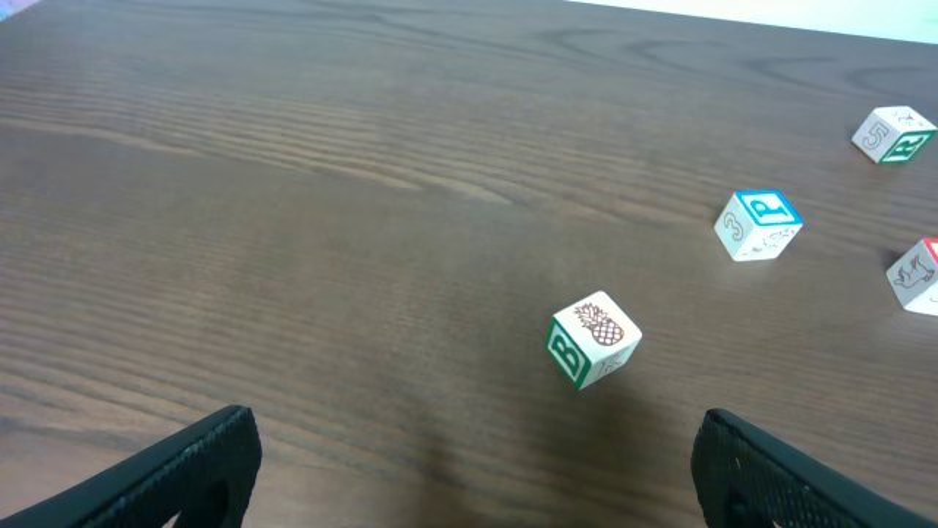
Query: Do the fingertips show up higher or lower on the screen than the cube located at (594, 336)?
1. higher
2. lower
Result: 2. lower
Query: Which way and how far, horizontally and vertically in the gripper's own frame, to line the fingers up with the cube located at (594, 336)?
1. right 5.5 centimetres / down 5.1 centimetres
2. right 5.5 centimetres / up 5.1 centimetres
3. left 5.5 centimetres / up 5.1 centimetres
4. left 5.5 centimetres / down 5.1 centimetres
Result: 1. right 5.5 centimetres / down 5.1 centimetres
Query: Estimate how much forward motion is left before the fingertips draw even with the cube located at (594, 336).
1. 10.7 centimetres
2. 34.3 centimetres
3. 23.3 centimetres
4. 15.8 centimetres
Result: 1. 10.7 centimetres
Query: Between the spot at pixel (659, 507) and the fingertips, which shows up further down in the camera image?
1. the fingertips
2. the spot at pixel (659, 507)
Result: 2. the spot at pixel (659, 507)
